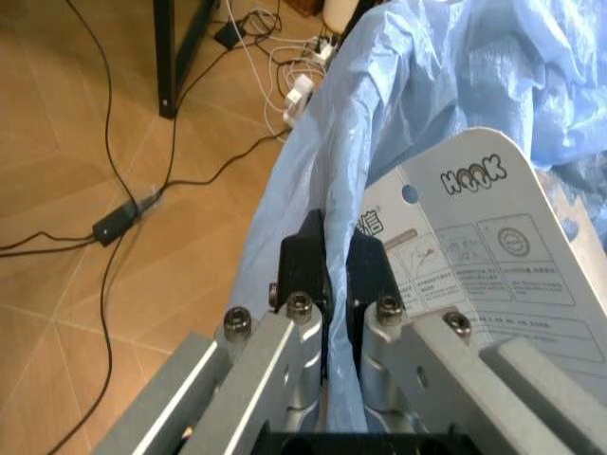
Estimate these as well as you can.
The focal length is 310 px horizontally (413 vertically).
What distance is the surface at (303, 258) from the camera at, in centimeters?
Estimated at 10.4 cm.
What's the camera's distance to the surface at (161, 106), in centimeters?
I'd estimate 113.5 cm.
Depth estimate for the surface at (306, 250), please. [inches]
The surface at (306, 250) sits about 4.2 in away.
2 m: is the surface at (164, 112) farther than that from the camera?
no
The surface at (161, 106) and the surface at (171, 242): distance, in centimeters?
Best guess: 42.8 cm.
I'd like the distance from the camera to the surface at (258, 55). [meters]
1.531 m.
